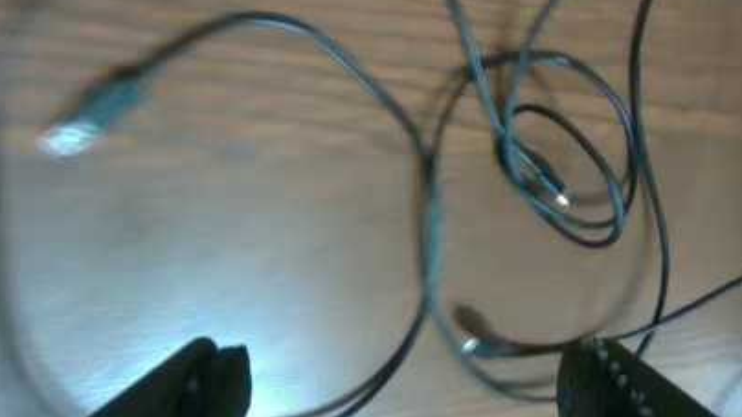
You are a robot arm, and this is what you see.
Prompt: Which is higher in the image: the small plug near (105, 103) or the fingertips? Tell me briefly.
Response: In the image, the small plug near (105, 103) appears higher than the fingertips.

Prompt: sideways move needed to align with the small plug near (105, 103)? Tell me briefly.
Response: Just about 134 millimetres to the left.

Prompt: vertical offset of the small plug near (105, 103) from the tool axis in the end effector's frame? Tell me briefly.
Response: It's 21 millimetres down.

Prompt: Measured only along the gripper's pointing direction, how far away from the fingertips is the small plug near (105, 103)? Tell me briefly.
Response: About 179 millimetres.

